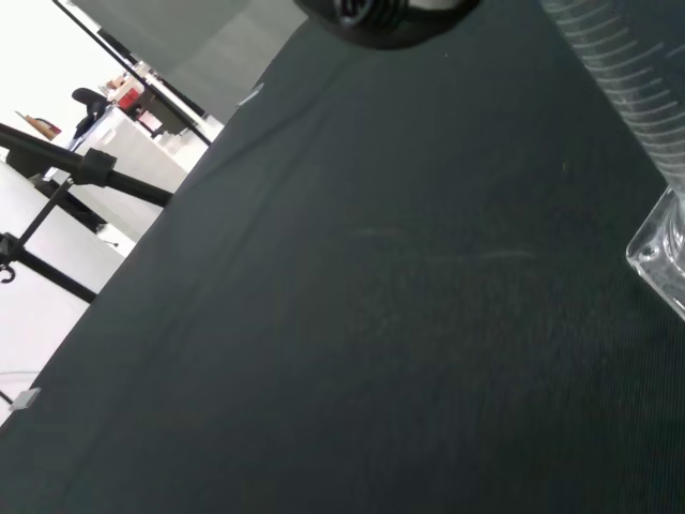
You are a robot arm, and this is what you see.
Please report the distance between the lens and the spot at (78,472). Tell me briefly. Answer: Along the camera's viewing axis, the spot at (78,472) is 35.0 cm out.
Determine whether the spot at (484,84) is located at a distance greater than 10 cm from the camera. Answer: Yep.
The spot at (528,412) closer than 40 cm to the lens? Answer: Yep.
